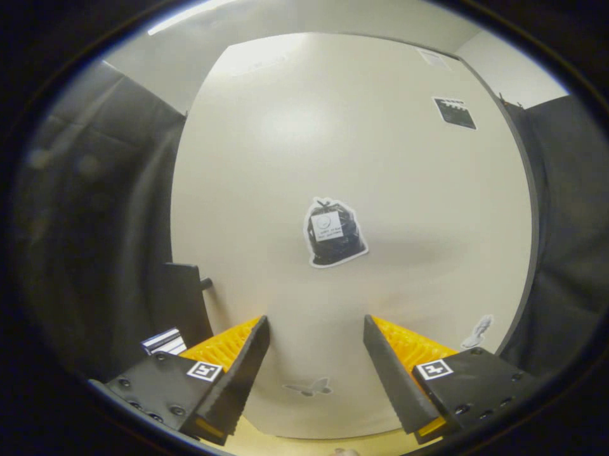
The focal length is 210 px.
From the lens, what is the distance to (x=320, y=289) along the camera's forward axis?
5.87 inches

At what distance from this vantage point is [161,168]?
24.44 inches

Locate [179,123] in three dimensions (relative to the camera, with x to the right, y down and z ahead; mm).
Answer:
(-545, -514, 653)

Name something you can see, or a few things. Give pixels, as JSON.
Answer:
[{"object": "pale butterfly sticker", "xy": [309, 391]}, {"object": "striped label", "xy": [164, 341]}, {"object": "flat cream-white panel", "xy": [349, 158]}, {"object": "black clapperboard sticker", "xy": [454, 113]}, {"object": "small knob", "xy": [206, 284]}, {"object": "black bin-bag sticker", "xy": [333, 232]}]

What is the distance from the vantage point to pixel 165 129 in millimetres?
599

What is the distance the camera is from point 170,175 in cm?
65.8

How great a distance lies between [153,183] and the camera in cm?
59.5

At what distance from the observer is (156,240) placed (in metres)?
0.60

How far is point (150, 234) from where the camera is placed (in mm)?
587

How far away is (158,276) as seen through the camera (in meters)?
0.59
